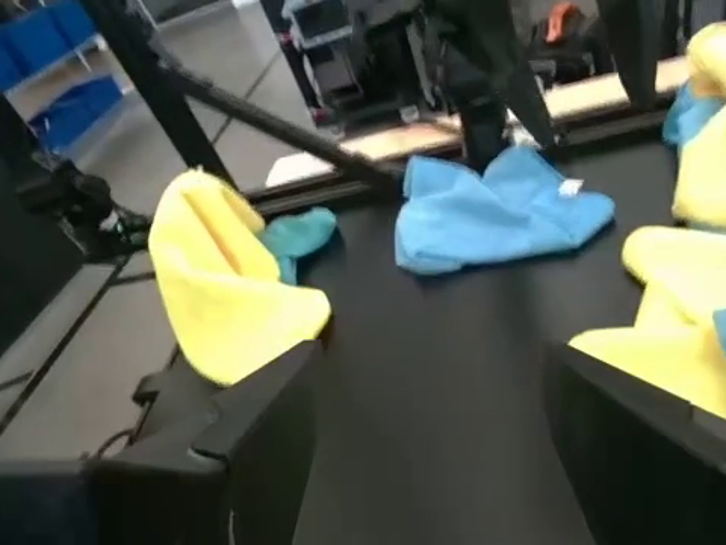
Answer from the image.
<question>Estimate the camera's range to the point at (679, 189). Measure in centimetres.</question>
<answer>42.3 cm</answer>
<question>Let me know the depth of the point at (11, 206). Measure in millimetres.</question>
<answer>2438 mm</answer>
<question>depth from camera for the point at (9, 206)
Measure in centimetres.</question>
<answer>243.2 cm</answer>
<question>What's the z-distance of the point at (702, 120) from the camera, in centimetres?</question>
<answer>47.1 cm</answer>
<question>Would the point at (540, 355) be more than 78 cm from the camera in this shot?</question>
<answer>No</answer>
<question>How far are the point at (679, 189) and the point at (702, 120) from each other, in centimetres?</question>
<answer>10.8 cm</answer>
